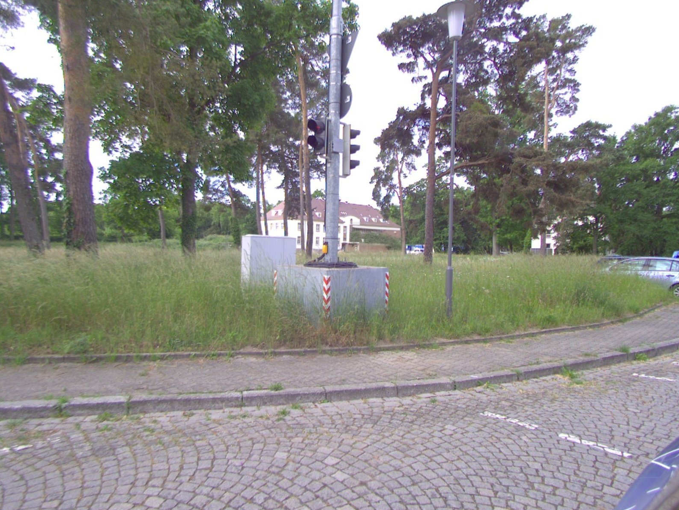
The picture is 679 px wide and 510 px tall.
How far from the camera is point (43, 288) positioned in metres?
5.59

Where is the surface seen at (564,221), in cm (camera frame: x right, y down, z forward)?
(3162, -454, 6105)

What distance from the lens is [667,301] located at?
12.3m

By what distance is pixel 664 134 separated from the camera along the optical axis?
73.8 meters

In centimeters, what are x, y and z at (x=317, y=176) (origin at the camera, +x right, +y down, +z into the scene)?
(-315, -1056, 5956)

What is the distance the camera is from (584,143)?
58.9 metres

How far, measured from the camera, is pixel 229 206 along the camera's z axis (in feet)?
202

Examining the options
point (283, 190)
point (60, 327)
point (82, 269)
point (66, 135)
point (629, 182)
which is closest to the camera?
point (60, 327)

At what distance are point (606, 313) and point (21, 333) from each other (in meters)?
10.6

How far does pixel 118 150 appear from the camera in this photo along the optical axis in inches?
711

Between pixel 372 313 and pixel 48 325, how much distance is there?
14.7 feet

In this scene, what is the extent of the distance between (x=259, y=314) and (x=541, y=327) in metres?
5.06

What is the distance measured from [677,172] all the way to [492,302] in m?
88.9

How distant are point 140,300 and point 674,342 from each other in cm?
868

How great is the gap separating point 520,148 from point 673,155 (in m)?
73.1

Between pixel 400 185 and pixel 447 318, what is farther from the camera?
pixel 400 185

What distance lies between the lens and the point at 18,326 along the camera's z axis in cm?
553

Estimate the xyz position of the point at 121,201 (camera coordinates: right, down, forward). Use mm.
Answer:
(-9114, -2154, 17409)

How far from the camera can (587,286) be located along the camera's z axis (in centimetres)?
972

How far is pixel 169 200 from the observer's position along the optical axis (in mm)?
19781

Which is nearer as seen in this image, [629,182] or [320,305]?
[320,305]

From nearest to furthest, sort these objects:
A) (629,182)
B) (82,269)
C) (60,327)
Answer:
(60,327)
(82,269)
(629,182)

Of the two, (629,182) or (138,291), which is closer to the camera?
(138,291)
